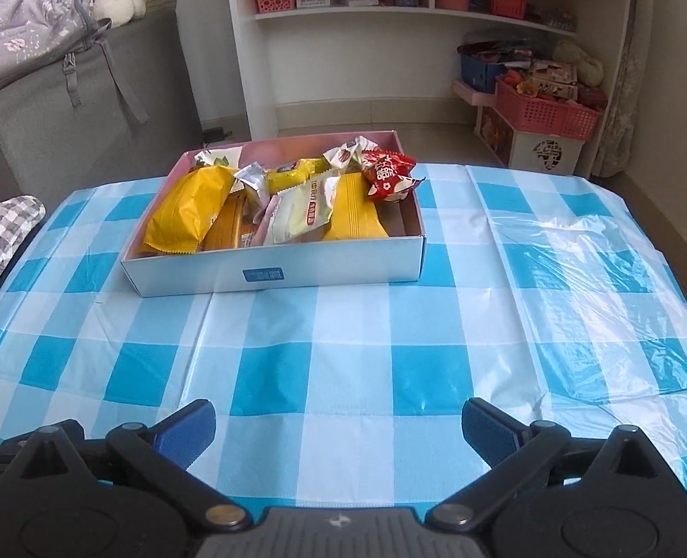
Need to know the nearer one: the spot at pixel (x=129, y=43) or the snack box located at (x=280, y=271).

the snack box located at (x=280, y=271)

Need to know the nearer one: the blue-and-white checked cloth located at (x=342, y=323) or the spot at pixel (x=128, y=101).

the blue-and-white checked cloth located at (x=342, y=323)

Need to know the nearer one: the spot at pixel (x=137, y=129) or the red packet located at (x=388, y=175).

the red packet located at (x=388, y=175)

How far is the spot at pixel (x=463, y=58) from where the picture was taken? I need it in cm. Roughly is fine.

108cm

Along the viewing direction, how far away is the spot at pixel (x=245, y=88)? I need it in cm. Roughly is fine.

81cm

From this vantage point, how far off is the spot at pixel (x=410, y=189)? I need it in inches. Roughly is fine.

12in

